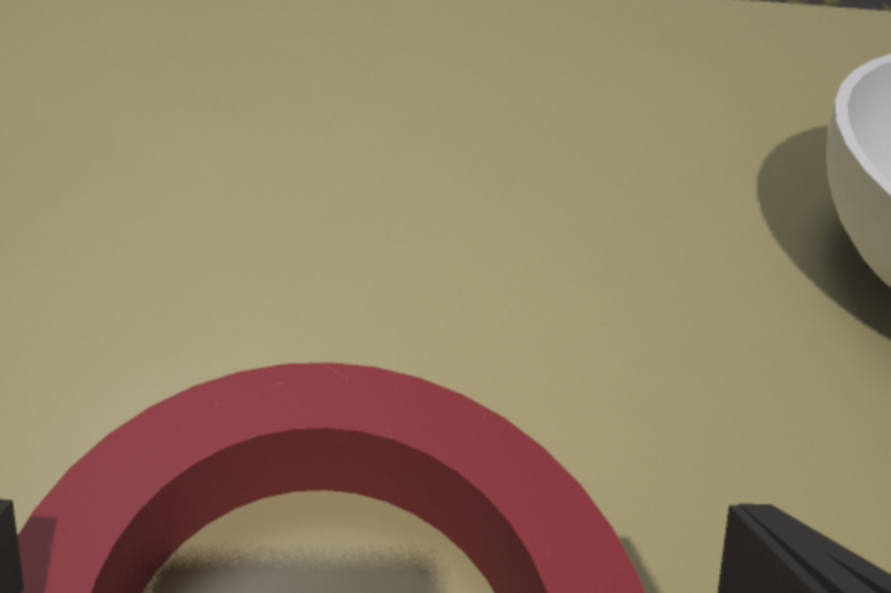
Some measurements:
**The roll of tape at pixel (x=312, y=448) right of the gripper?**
no

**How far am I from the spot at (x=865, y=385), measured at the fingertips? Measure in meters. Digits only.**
0.152

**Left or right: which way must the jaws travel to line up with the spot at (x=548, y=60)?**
right

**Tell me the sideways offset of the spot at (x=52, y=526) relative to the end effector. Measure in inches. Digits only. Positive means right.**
-2.1

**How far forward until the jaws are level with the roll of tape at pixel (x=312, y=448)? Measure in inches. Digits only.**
1.7

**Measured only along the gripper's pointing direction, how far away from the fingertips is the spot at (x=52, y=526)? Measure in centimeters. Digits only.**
1.8

